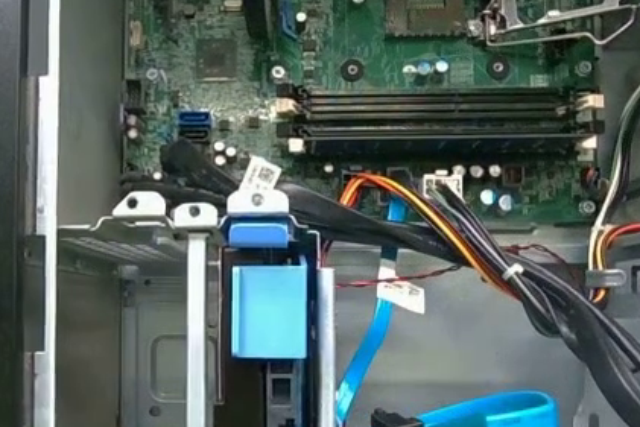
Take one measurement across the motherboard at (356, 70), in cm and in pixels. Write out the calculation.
True span ≈ 24.3 cm
Edge pixels: (126, 70), (596, 70)
Span in the image = 596 - 126 = 470 px
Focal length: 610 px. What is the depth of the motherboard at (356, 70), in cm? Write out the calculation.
Depth = focal length × true span / span in the image = 610 × 24.3 / 470 = 31.5 cm
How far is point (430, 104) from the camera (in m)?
0.30
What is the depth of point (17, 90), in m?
0.16
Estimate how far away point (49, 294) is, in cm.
16.5
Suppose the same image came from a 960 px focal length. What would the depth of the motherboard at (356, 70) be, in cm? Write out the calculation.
Depth = focal length × true span / span in the image = 960 × 24.3 / 470 = 49.6 cm
